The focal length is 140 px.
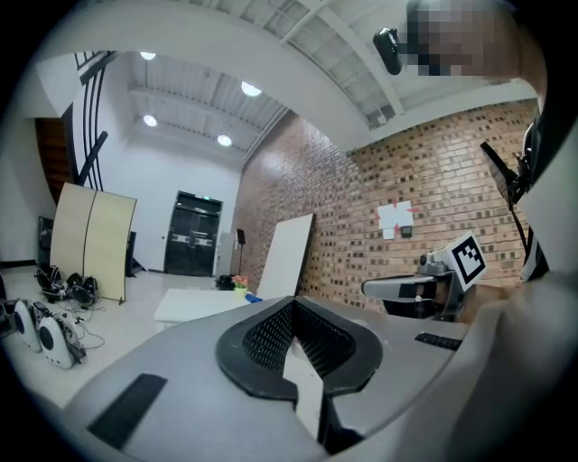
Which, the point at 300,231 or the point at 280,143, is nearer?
the point at 300,231

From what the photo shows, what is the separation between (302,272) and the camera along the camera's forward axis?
5.169ft

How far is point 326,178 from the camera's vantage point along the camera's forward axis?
1794mm

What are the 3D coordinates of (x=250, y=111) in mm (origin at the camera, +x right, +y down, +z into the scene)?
(-1517, -4319, 3923)

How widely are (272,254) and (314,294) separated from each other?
0.959 meters

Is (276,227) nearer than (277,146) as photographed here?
Yes

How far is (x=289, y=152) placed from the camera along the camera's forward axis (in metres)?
2.778

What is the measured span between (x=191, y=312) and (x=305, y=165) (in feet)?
7.917

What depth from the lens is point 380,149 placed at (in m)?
1.200

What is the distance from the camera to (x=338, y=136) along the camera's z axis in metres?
1.334

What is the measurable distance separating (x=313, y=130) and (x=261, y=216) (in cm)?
219.6

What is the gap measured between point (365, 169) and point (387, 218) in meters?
0.625

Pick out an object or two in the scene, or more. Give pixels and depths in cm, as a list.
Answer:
- table [194,308]: 75.0 cm

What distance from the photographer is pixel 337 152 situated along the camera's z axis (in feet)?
5.557

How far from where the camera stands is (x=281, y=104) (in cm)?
360.3

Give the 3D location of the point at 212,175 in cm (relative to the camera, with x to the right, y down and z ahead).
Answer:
(-355.6, -243.6, 535.8)

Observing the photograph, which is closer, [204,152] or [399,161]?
[399,161]

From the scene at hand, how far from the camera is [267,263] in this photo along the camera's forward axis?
2.208 metres
